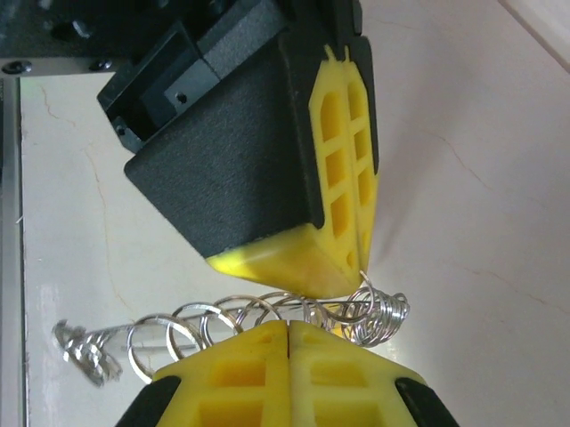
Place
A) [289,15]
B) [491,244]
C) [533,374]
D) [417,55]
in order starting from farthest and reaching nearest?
1. [417,55]
2. [491,244]
3. [533,374]
4. [289,15]

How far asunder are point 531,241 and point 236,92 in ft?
1.240

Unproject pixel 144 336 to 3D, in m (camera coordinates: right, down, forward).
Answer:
(-0.093, 0.083, 0.234)

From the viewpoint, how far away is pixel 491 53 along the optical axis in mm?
505

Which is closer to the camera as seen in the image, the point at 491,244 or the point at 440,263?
the point at 440,263

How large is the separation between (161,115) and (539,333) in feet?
1.136

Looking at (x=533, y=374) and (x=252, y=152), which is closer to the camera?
(x=252, y=152)

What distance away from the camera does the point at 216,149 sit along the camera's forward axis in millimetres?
74

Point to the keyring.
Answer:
(222, 313)

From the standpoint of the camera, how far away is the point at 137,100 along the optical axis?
0.088 metres

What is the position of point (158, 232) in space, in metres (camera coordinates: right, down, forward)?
(-0.097, 0.015, 0.273)

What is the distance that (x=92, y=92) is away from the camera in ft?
1.072

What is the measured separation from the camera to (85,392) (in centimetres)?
21.3

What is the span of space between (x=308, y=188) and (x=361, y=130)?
39mm

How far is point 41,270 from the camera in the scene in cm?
24.3

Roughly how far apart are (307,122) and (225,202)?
25 mm

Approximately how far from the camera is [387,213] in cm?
32.6

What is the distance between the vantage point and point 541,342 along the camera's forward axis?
0.290 metres
